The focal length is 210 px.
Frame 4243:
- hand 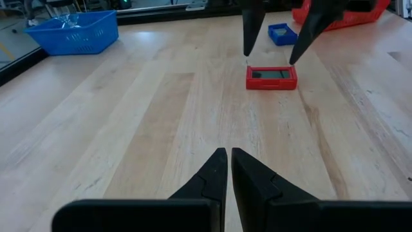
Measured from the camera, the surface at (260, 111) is 236mm away.
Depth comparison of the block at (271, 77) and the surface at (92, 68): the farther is the surface at (92, 68).
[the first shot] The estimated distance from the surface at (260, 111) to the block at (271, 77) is 58mm.
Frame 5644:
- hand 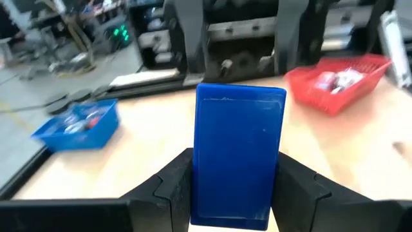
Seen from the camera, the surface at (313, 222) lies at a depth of 61mm.
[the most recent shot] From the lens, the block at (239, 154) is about 82mm away.
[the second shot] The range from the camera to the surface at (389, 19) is 407mm.
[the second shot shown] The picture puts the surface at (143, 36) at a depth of 172mm.
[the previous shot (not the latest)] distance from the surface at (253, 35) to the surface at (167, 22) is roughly 333mm
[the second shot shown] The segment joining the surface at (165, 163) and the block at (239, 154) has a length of 299mm.
